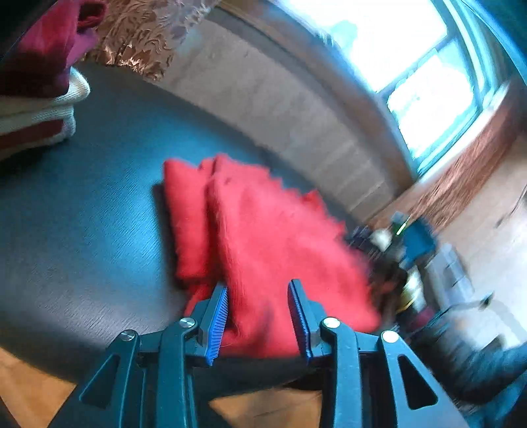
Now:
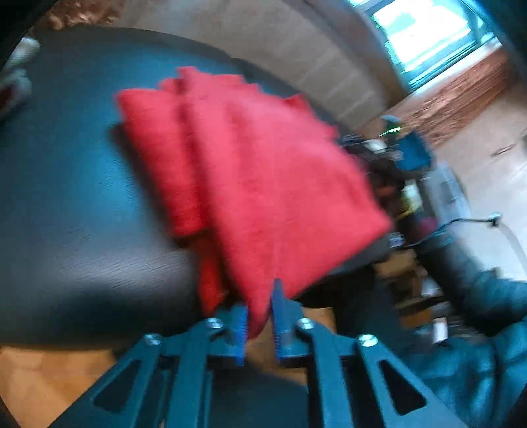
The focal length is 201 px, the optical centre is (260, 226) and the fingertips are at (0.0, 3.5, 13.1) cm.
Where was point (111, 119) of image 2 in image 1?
[151, 178]
